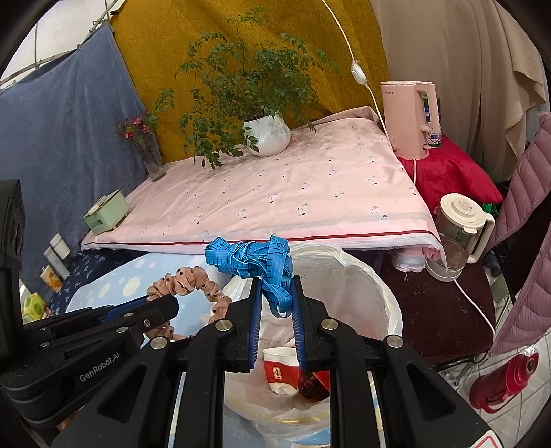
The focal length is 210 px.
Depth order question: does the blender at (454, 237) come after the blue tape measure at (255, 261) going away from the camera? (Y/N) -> Y
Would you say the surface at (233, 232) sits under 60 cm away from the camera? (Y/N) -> Y
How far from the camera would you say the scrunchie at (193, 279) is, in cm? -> about 15.5 cm
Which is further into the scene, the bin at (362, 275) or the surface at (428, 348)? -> the surface at (428, 348)
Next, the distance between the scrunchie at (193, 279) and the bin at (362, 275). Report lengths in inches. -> about 8.5 in
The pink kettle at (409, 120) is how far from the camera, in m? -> about 0.464 m
